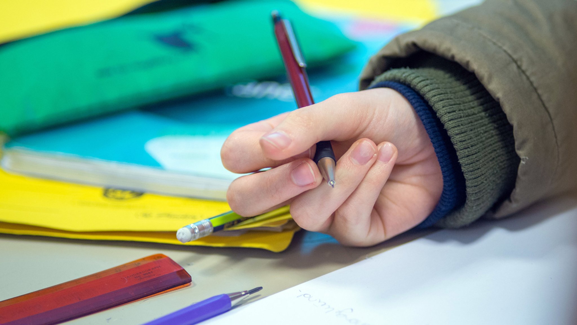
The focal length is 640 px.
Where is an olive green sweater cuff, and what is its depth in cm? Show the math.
Position in the image: (467, 133)
Edge pixels: (434, 58), (498, 202)
Apparent size = sqrt((498 - 434)^2 + (202 - 58)^2) = 158 px
Actual size ≈ 9.5 cm
Distance from the camera = focal length * actual size / apparent size = 640 * 9.5 / 158 = 38.5 cm
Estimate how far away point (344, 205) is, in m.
0.360
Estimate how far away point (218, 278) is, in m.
0.360
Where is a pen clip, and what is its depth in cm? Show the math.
Position in the image: (293, 43)
Edge pixels: (284, 19), (303, 67)
Apparent size = sqrt((303 - 284)^2 + (67 - 19)^2) = 52 px
Actual size ≈ 3.5 cm
Distance from the camera = focal length * actual size / apparent size = 640 * 3.5 / 52 = 43.1 cm
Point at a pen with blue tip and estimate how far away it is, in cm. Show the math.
Position in the image: (303, 89)
Edge pixels: (275, 11), (334, 186)
Apparent size = sqrt((334 - 275)^2 + (186 - 11)^2) = 185 px
Actual size ≈ 12.0 cm
Distance from the camera = focal length * actual size / apparent size = 640 * 12.0 / 185 = 41.5 cm
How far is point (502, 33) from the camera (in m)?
0.408
